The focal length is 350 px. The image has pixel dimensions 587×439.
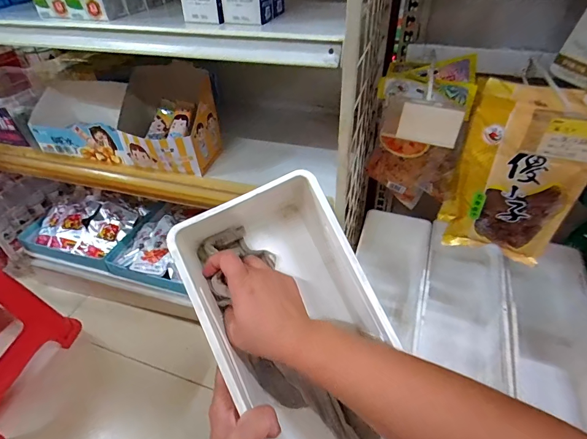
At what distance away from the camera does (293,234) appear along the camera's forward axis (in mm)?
405

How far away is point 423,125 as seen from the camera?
15.12 inches

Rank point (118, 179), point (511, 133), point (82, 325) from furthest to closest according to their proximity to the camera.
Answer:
point (82, 325) > point (118, 179) > point (511, 133)

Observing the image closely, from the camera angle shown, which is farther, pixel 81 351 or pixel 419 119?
pixel 81 351

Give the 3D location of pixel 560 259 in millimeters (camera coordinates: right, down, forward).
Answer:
(553, 83, 719)

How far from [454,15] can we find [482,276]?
520mm

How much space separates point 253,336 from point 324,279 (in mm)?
120

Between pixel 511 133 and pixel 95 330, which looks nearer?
pixel 511 133

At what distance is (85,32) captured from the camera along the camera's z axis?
0.477 m

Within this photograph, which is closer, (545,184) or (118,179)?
(545,184)

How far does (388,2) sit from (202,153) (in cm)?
42.5

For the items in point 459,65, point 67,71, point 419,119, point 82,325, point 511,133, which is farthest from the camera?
point 82,325

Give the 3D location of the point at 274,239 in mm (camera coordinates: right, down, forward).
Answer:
(-22, 23, 401)

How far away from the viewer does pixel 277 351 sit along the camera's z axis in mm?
301

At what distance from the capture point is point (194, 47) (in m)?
0.459

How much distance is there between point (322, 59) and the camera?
15.93 inches

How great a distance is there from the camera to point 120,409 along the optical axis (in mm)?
716

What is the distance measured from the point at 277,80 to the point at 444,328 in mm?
647

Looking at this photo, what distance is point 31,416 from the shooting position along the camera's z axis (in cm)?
72.5

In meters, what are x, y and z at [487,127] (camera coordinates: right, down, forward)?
(0.269, -0.128, 0.481)

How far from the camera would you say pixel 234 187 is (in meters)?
0.608

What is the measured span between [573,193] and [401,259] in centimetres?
35.6

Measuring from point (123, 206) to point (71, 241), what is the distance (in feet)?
0.474
